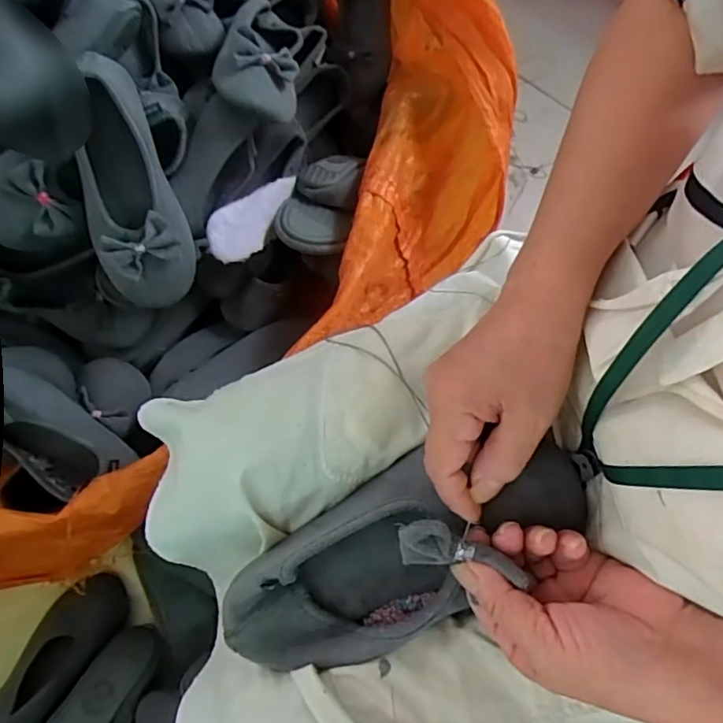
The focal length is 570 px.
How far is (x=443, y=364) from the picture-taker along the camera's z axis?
1.026 feet

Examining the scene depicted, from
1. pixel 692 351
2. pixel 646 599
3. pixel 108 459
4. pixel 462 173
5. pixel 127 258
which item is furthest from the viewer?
pixel 462 173

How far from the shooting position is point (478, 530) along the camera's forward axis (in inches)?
12.84

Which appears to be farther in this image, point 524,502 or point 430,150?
point 430,150

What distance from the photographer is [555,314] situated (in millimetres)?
297

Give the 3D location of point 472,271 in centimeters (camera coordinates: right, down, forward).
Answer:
(9.1, -7.4, 46.7)

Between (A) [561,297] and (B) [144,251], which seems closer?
(A) [561,297]

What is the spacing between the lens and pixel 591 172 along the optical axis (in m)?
0.308

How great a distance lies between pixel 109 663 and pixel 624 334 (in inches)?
26.92

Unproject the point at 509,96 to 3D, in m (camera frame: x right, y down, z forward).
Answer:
(0.188, -0.338, 0.722)

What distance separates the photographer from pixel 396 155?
2.397 ft

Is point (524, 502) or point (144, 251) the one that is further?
point (144, 251)

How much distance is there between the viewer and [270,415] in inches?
15.10

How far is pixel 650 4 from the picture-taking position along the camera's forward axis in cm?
31.1

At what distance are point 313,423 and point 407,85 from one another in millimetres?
610

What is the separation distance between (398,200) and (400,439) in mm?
435

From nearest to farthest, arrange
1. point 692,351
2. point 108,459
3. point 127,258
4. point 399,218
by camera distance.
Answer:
point 692,351 < point 127,258 < point 108,459 < point 399,218

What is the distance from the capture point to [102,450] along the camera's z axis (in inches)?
24.92

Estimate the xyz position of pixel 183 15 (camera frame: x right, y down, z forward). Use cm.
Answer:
(-22.1, -43.1, 70.5)

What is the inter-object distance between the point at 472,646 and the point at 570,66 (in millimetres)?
1089

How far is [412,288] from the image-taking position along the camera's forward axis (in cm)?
81.3

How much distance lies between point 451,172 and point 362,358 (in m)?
0.531

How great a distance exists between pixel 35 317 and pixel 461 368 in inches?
25.02
